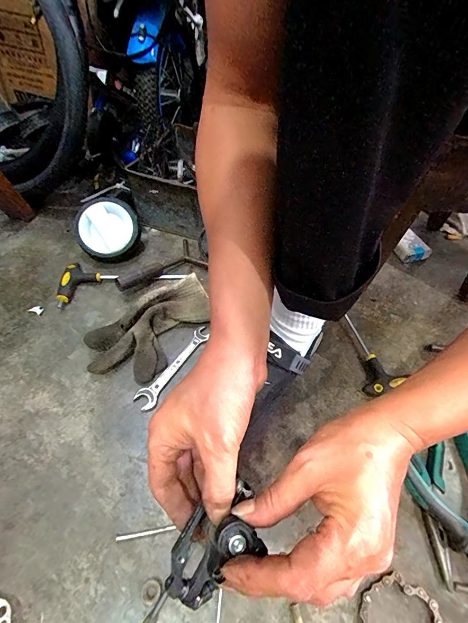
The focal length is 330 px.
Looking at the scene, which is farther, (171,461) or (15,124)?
(15,124)

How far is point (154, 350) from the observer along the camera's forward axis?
466 millimetres

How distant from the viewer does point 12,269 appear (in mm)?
558

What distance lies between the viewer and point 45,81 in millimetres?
745

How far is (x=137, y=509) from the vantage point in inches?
13.86

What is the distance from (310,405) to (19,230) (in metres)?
0.61

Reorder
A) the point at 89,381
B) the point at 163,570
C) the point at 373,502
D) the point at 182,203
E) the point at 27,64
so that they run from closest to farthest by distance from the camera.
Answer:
the point at 373,502, the point at 163,570, the point at 89,381, the point at 182,203, the point at 27,64

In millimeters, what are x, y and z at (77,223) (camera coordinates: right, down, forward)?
(-266, -150, 554)

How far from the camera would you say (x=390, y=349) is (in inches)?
19.39

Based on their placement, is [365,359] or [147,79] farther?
[147,79]

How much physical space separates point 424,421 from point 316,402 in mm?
216

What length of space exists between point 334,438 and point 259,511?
7.3 cm

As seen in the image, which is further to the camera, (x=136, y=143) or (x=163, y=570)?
(x=136, y=143)

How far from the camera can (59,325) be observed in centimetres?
49.5

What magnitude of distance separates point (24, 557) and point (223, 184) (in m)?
0.41

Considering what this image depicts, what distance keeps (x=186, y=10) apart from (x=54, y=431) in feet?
2.28

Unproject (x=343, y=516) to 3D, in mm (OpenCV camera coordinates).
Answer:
(66, 123, 194)

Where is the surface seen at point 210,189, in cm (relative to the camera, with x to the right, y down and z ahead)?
(-2.1, -10.7, 28.5)

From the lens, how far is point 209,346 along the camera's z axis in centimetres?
25.6

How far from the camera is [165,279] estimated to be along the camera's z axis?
22.05 inches

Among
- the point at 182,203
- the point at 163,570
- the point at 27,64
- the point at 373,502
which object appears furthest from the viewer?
the point at 27,64

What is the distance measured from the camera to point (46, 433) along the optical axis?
0.40m

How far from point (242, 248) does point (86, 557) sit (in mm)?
337
